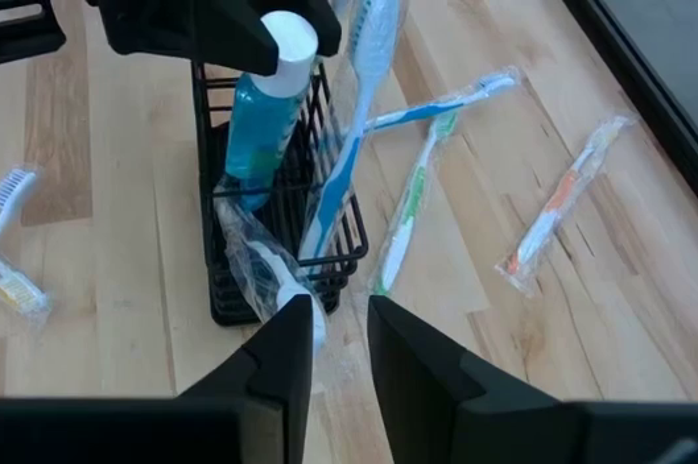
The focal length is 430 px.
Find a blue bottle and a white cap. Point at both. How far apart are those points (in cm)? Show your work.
Blue bottle: pixel (268, 94), depth ≈ 15.9 cm
White cap: pixel (292, 32), depth ≈ 14.7 cm
Offset in the image plane ≈ 1.9 cm
Depth offset = 15.9 - 14.7 = 1.2 cm
Straight-line distance = sqrt(offset in the image plane^2 + depth offset^2) = sqrt(1.9^2 + 1.2^2) = 2.2 cm
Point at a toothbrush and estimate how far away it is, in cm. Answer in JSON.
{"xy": [11, 193], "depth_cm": 27.6}
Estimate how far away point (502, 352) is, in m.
0.29
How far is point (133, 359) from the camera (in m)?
0.26
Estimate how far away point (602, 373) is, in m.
0.29
